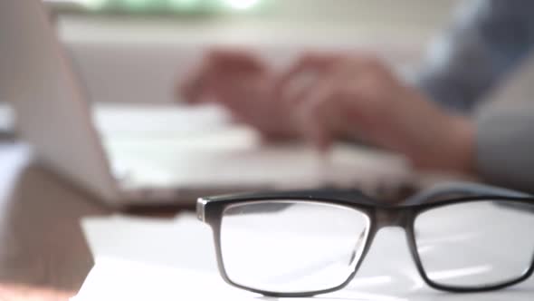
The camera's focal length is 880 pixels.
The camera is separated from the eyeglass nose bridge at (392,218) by 306 millimeters.
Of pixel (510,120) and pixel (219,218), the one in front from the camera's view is pixel (219,218).
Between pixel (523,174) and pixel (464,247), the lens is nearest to pixel (464,247).
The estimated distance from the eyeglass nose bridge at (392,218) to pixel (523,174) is 160 millimeters.
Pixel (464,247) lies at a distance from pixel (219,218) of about 95 millimeters.
